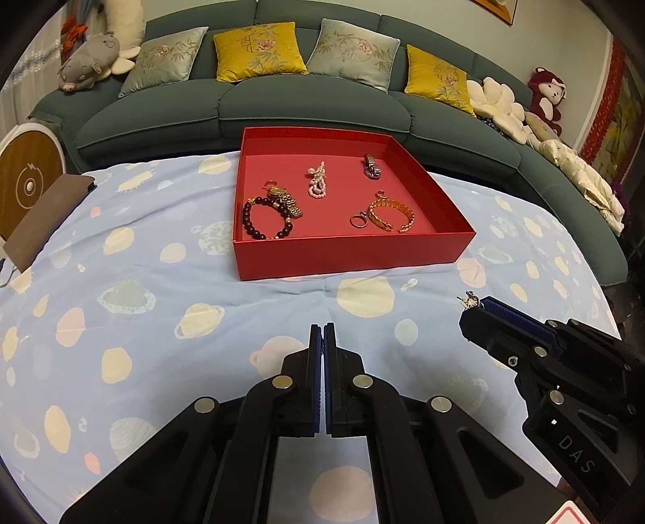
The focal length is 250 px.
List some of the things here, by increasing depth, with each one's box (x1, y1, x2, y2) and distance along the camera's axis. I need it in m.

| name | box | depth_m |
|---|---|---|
| black bead bracelet | [242, 196, 293, 240] | 0.271 |
| gold bracelet | [367, 191, 415, 233] | 0.310 |
| red box | [233, 127, 475, 280] | 0.374 |
| yellow pillow | [404, 44, 476, 116] | 0.919 |
| white flower cushion | [467, 77, 528, 144] | 1.020 |

